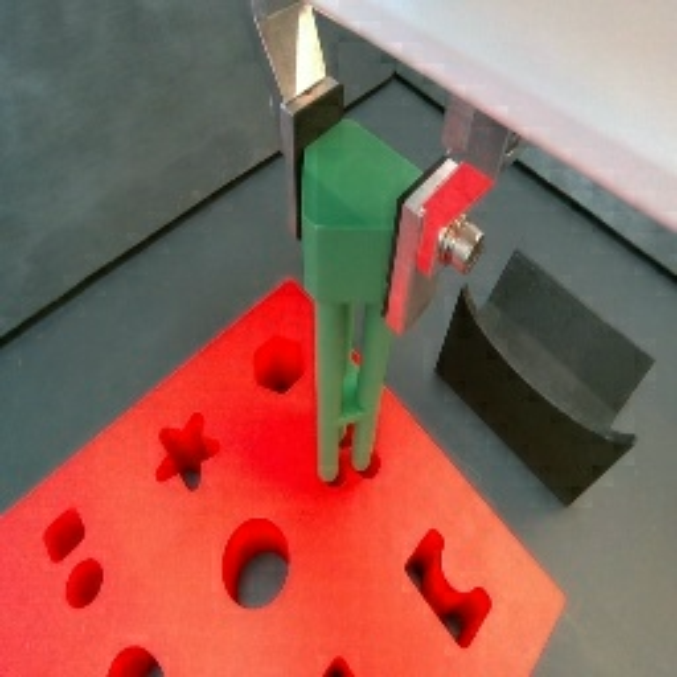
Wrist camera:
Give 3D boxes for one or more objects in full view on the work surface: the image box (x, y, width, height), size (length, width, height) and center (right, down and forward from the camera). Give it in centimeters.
black curved block: [436, 251, 217, 254], [11.6, 10.7, 6.4], [15.5, 0.9, 31.0] cm

